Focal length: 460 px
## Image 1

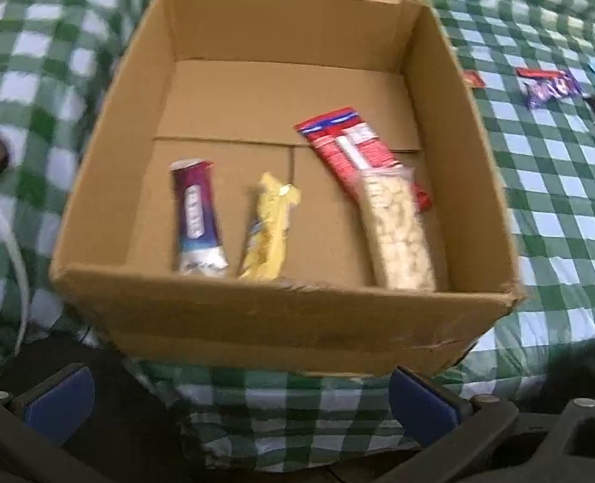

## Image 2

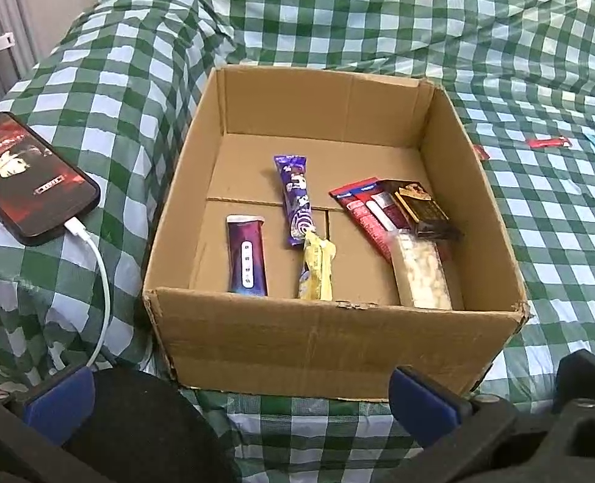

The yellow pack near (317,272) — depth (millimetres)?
That's 397 millimetres.
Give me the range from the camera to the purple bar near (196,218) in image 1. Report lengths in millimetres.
The camera is 348 millimetres from the purple bar near (196,218) in image 1.
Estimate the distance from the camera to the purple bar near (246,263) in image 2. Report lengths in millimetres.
Estimated at 415 millimetres.
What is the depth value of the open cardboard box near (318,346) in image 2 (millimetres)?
318 millimetres or so.
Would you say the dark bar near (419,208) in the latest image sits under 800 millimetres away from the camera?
Yes
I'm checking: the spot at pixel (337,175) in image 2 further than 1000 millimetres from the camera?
No
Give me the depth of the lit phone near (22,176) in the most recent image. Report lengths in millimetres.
About 301 millimetres.
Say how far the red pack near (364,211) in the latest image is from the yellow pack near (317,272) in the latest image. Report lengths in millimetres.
Approximately 114 millimetres.
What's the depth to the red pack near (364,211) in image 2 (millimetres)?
Maybe 478 millimetres.
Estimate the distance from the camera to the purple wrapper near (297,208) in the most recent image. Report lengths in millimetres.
Maybe 458 millimetres.
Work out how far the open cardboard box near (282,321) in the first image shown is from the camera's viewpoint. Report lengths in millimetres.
Looks like 261 millimetres.
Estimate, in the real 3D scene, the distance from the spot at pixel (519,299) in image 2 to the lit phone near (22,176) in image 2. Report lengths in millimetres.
Roughly 384 millimetres in a straight line.
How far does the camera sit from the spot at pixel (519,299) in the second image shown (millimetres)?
It's roughly 303 millimetres from the lens.
